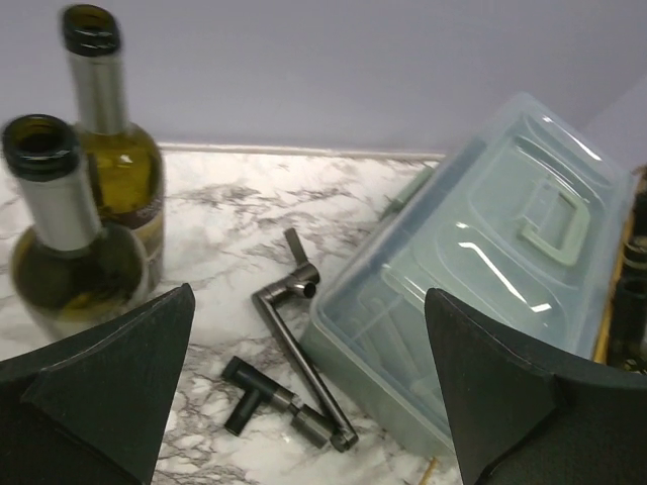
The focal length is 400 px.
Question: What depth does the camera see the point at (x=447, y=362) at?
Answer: Its depth is about 12.4 cm.

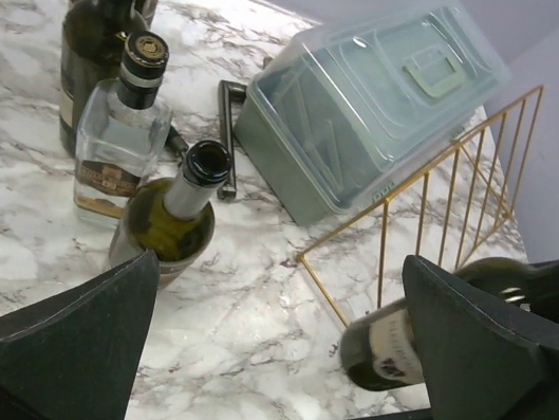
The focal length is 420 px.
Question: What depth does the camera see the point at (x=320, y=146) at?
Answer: Its depth is about 50.4 cm.

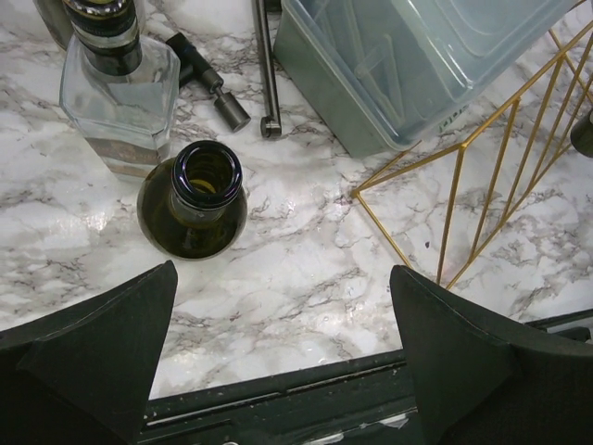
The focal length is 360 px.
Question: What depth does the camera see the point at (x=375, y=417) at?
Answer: Its depth is about 47.7 cm.

